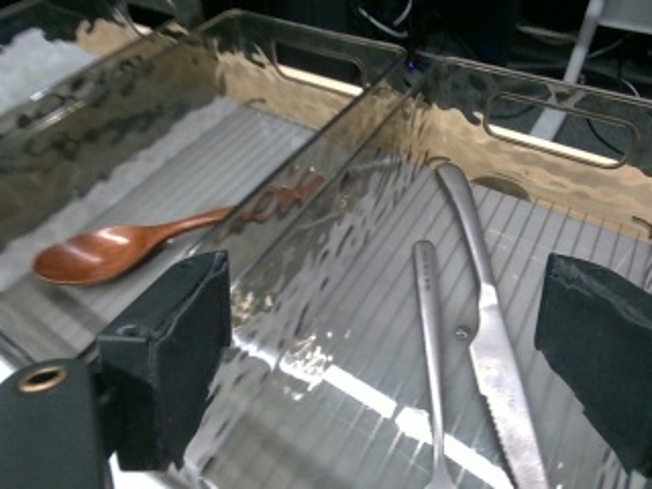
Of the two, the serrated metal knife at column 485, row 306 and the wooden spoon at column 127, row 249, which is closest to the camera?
serrated metal knife
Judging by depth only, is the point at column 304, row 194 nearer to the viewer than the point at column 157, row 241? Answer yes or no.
Yes.
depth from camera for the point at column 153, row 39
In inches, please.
12.8
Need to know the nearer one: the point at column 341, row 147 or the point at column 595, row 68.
point at column 341, row 147
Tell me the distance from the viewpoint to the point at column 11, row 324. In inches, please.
10.3
